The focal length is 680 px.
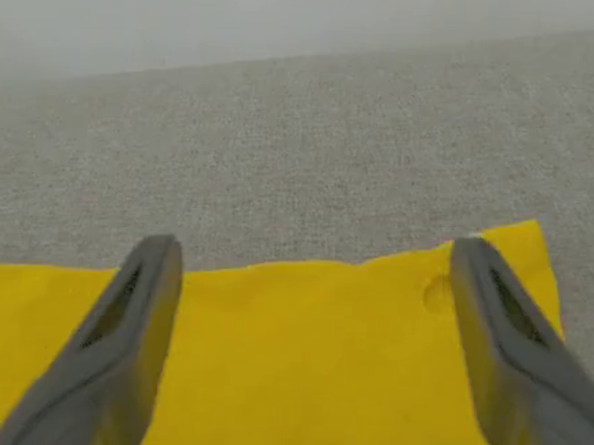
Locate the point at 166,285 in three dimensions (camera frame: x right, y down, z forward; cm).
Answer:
(-1.9, 0.9, 10.0)

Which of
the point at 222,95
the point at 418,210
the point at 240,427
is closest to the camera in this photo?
the point at 240,427

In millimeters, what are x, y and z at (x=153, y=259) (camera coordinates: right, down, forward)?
(-21, 5, 102)

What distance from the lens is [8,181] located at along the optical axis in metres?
0.32

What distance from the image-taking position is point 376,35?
20.07 inches

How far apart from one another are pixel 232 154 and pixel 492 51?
0.17m

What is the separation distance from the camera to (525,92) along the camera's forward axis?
327 millimetres

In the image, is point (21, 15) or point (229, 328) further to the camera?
point (21, 15)

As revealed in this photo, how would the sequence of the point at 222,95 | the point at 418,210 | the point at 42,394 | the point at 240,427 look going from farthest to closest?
the point at 222,95, the point at 418,210, the point at 240,427, the point at 42,394

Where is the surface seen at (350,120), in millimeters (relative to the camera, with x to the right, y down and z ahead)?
(25, -49, 320)

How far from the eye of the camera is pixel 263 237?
0.26m

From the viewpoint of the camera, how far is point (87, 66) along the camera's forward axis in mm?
534

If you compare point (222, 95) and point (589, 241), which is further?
point (222, 95)

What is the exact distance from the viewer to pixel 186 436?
19.8 centimetres

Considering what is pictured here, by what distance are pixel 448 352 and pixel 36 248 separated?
6.48 inches

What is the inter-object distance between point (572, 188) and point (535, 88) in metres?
0.09

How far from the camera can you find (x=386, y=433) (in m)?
0.19

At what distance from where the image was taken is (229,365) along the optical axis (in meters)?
0.21

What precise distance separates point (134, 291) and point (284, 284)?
0.457 feet

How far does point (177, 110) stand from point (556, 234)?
0.20 metres

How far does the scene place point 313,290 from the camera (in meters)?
0.23

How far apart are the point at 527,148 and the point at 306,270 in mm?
118
